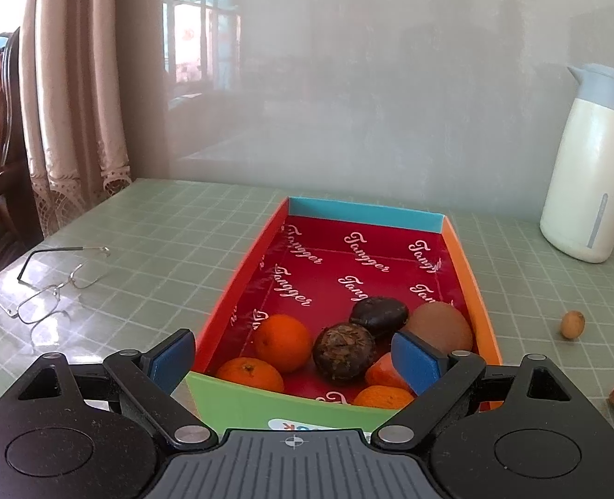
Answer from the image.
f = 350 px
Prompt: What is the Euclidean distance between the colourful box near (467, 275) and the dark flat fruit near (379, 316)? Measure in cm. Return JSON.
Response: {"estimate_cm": 7.8}

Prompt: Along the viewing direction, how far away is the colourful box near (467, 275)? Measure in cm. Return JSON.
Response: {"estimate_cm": 24.8}

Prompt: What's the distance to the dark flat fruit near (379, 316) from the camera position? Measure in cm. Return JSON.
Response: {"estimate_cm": 23.8}

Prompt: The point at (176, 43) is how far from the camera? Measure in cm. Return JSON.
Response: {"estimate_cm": 50.5}

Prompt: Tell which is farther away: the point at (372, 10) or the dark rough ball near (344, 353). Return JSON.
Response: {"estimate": "point at (372, 10)"}

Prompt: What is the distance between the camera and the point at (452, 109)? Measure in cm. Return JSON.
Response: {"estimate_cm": 45.6}

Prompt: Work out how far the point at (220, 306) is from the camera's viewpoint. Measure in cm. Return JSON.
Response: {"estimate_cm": 20.2}

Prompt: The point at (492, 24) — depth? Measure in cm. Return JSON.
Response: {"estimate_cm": 37.5}

